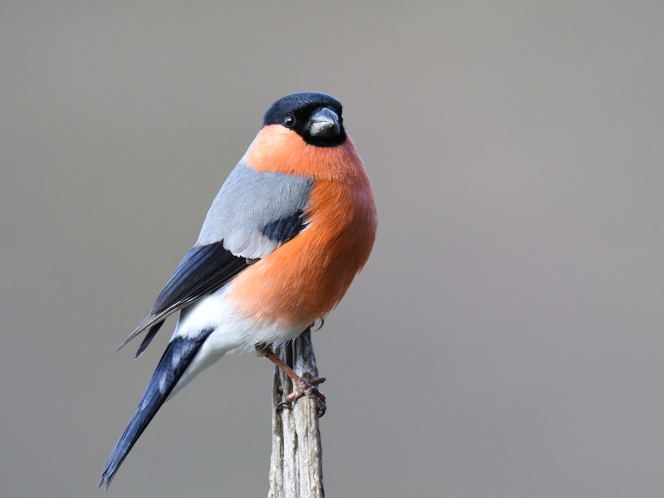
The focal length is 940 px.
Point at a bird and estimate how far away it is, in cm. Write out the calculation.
Location: (265, 256)
Edge pixels: (105, 487), (339, 102)
Span in the image = √((339 - 105)² + (487 - 102)²) = 451 px
True span ≈ 14.5 cm
Distance = focal length × true span / span in the image = 940 × 14.5 / 451 = 30.2 cm
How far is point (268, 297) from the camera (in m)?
0.296
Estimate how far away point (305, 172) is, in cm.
30.7
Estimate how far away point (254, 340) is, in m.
0.303
